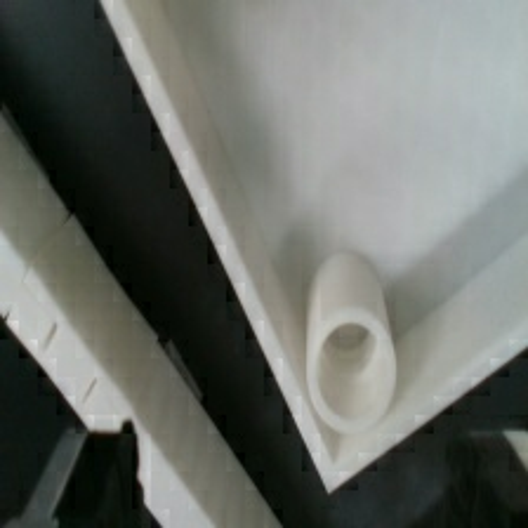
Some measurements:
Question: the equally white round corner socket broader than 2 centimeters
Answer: Yes

